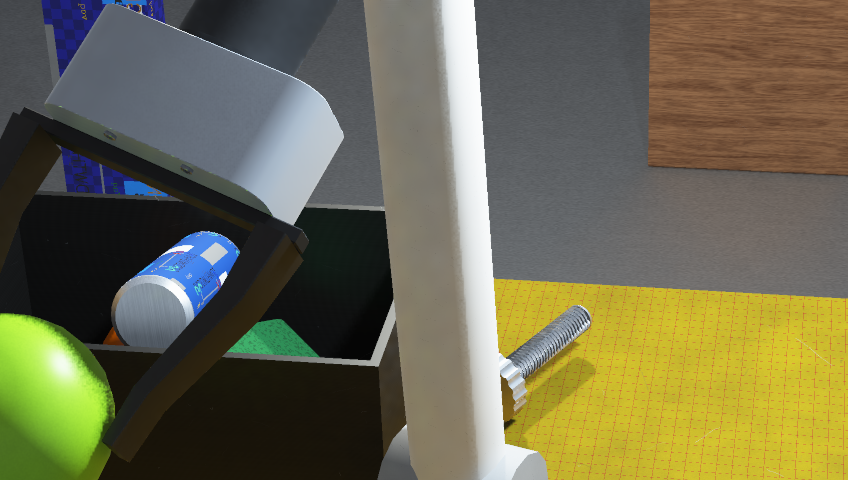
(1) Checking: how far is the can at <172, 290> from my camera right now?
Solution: From the viewpoint of this photo, the can at <172, 290> is 4.2 feet away.
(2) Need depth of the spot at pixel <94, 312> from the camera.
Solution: In camera coordinates, the spot at pixel <94, 312> has a depth of 4.8 feet.
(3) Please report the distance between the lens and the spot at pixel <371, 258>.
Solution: From the lens, the spot at pixel <371, 258> is about 4.6 feet away.
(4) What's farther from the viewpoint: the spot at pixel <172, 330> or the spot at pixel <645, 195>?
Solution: Ranking the spot at pixel <172, 330> and the spot at pixel <645, 195> by depth, the farther comes out as the spot at pixel <645, 195>.
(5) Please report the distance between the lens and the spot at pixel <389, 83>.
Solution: The depth of the spot at pixel <389, 83> is 3.2 feet.
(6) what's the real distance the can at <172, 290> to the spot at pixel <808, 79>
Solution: The direct distance between the can at <172, 290> and the spot at pixel <808, 79> works out to 8.0 feet.
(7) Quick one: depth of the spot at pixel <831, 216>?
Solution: The depth at the spot at pixel <831, 216> is 11.5 feet.
